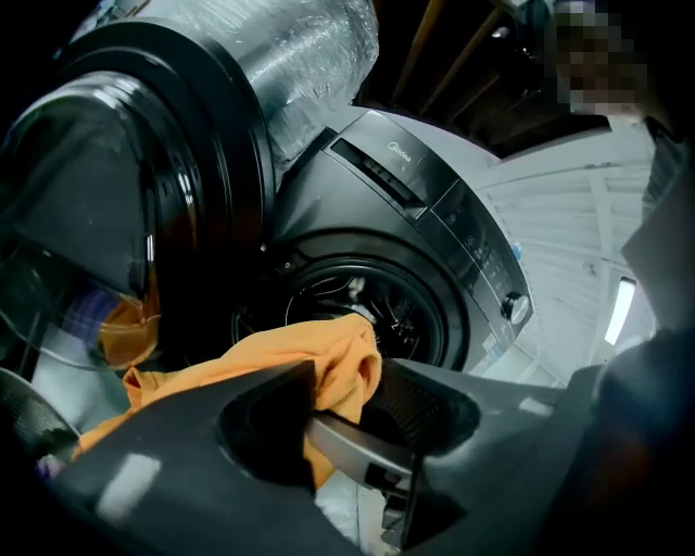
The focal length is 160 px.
### Need the closer of the surface at x=397, y=173 and the surface at x=286, y=274 to the camera.
The surface at x=397, y=173, it seems.

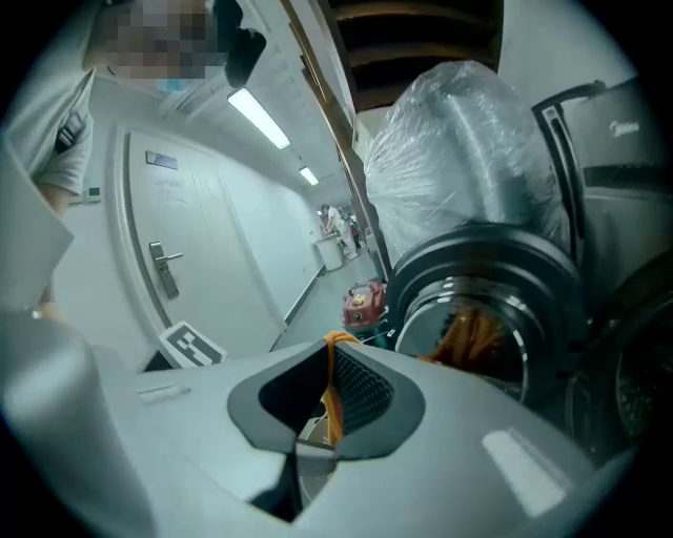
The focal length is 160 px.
### Need the closer of the surface at x=289, y=288 and the surface at x=383, y=254 to the camera.
The surface at x=383, y=254, it seems.

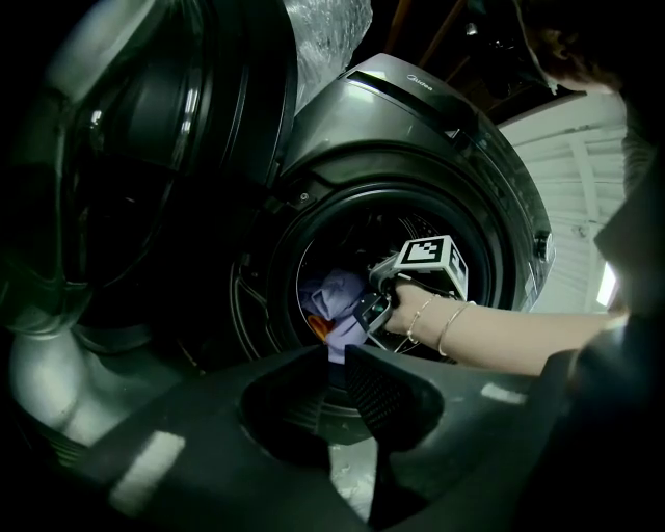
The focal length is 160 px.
### Need the closer of the surface at x=416, y=304 and the surface at x=415, y=244 to the camera.
The surface at x=416, y=304, it seems.

